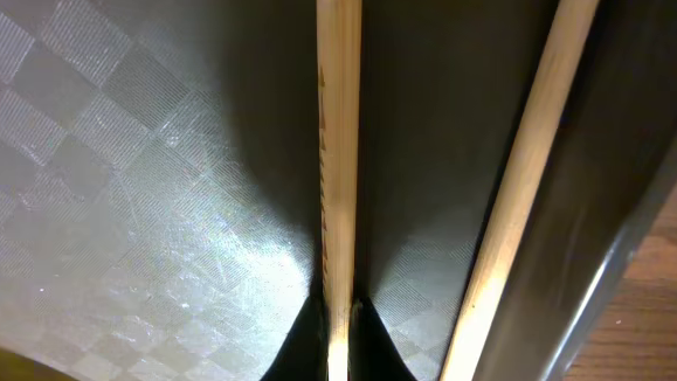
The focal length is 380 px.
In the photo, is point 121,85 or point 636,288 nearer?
point 121,85

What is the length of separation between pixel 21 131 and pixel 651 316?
0.158 m

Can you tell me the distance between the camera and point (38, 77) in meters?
0.071

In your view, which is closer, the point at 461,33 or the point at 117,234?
the point at 461,33

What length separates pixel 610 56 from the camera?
6.4 cm

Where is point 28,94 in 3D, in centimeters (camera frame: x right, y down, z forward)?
(-6.1, -1.9, 7.3)

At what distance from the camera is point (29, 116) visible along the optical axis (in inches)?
2.96

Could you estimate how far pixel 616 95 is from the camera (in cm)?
6.5

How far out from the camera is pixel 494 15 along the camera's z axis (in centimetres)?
6.4

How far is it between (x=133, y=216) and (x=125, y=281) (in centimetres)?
2.2

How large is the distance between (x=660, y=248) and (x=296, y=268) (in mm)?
86

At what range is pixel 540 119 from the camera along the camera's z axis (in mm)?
69

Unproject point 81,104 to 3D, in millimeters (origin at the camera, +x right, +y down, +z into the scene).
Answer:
(-51, -17, 74)

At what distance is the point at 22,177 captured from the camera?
0.083m

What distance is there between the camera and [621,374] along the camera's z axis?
11.5 centimetres

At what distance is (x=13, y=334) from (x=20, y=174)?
0.062 metres

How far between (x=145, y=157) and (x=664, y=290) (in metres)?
0.128

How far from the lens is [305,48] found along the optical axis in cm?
6.7

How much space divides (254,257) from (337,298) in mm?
22

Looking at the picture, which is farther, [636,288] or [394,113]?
[636,288]

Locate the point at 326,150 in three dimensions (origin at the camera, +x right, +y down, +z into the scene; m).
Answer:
(-0.002, -0.008, 0.072)
